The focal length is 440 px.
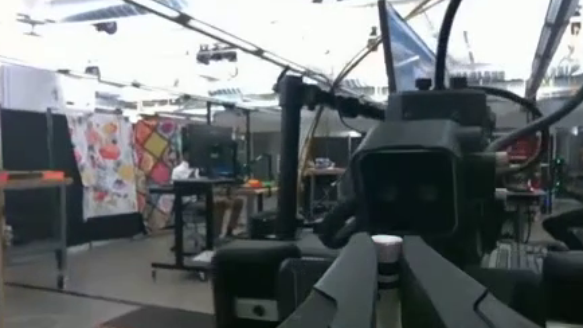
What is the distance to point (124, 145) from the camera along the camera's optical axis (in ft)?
20.178

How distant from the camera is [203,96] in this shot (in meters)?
5.948

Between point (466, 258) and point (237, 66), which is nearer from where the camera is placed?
point (466, 258)

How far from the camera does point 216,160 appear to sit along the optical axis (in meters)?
4.491

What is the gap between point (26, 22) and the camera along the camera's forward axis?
17.439ft

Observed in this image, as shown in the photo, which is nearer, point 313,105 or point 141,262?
point 313,105

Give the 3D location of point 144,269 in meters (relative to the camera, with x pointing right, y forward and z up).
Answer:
(-1.467, 4.577, -1.069)

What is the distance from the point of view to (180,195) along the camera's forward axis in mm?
4317

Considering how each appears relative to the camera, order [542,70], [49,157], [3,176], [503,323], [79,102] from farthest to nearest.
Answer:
[79,102] > [49,157] > [542,70] > [3,176] > [503,323]

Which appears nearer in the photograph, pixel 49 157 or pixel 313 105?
pixel 313 105

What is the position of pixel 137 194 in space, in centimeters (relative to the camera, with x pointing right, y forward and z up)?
(-206.2, 621.6, -41.7)

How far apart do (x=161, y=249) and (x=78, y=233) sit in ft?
3.291

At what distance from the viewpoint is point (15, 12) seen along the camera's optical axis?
5.169m

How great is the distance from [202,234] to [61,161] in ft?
5.958

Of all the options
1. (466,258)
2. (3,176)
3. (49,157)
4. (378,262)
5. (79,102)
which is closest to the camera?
(378,262)

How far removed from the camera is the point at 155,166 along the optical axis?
6.262m

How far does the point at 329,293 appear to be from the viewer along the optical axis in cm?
7.3

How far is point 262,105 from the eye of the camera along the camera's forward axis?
19.352 feet

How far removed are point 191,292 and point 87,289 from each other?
93.7 cm

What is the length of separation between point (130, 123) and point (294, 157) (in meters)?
5.665

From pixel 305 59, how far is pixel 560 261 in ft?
18.874

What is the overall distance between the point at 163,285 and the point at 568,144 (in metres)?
4.227

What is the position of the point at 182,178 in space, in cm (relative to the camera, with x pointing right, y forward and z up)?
(-104.1, 438.3, -14.0)
